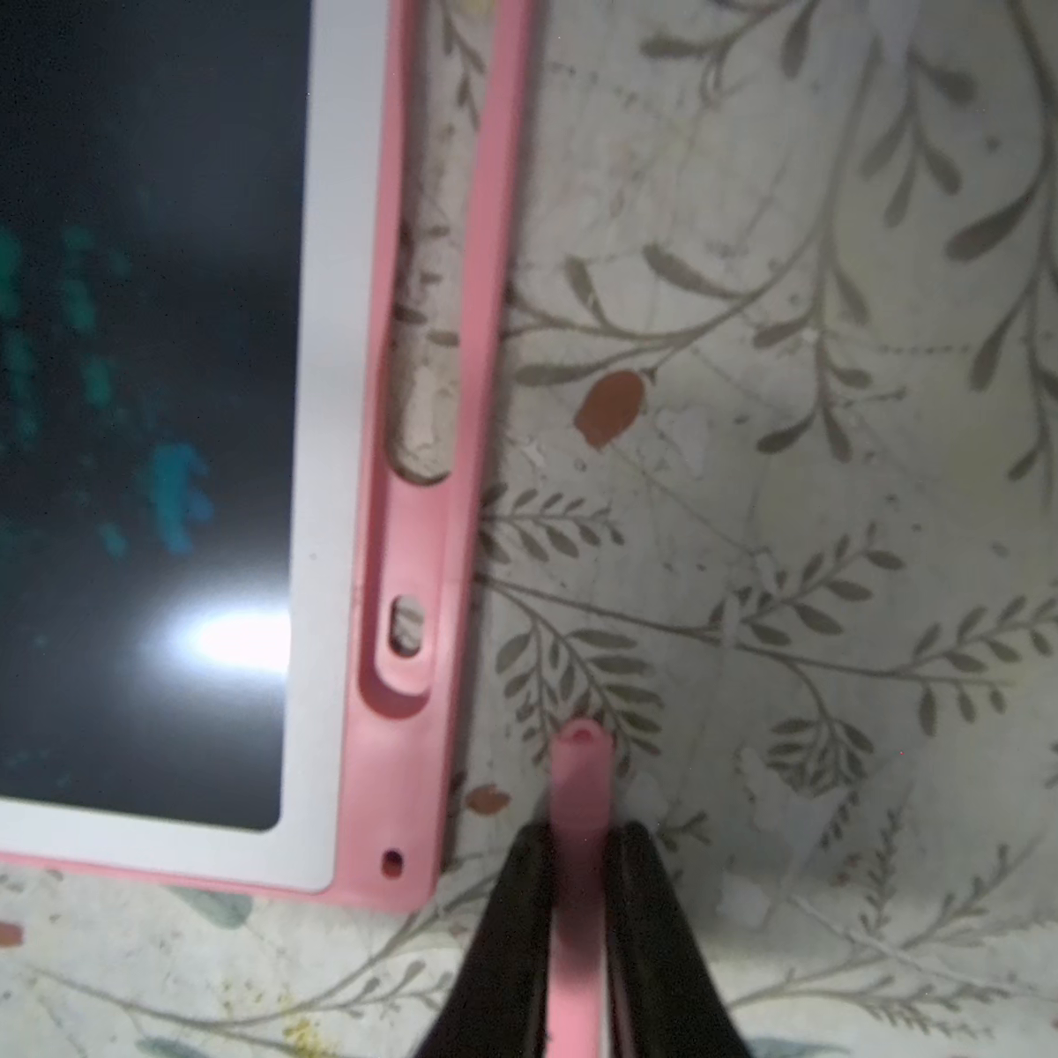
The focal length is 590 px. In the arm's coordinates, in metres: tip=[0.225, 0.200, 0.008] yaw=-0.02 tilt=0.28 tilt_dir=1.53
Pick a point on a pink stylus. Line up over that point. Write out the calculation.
Pink stylus: at (579, 778)
Spot straight below the gripper: (593, 858)
Offset right in the image: about -0.002 m
Offset up in the image: about 0.014 m
Image right, in the arm's axes = (cos(yaw), sin(yaw)) = (cos(-0.02), sin(-0.02)) = (1.000, -0.020)
Image up, in the arm's axes = (-sin(yaw), cos(yaw)) = (0.020, 1.000)
Move = offset right * image right + offset up * image up = -0.002 * (1.000, -0.020) + 0.014 * (0.020, 1.000) = (-0.002, 0.014) m
Goal = tip + move = (0.225, 0.200) + (-0.002, 0.014) = (0.223, 0.214) m
Length of the move = sqrt((-0.002)^2 + 0.014^2) = 0.014 m
Lined up to begin with (within 0.02 m)? 0.014 < 0.02, so yes
